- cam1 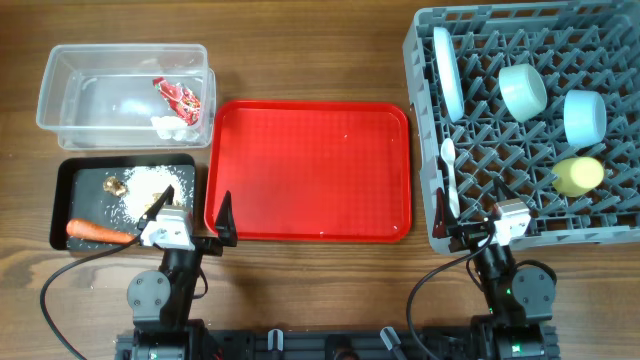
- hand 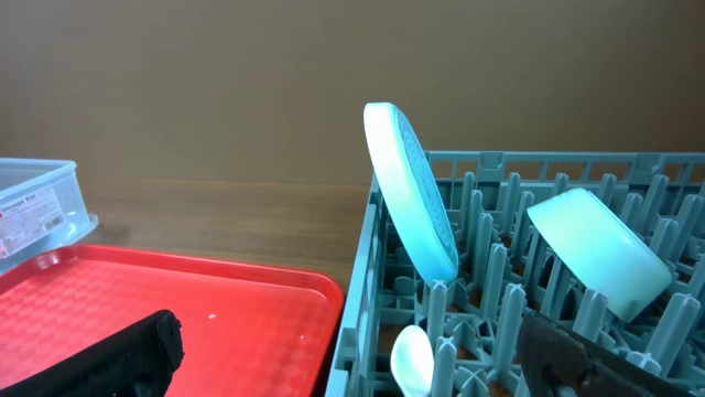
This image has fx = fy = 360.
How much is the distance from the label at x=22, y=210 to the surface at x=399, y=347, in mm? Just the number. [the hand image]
476
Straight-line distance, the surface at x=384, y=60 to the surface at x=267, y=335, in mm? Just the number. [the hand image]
418
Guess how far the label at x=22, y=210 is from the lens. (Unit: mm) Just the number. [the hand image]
431
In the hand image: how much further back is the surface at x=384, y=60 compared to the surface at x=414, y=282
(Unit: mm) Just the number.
176
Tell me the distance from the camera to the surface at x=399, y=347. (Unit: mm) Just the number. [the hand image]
259
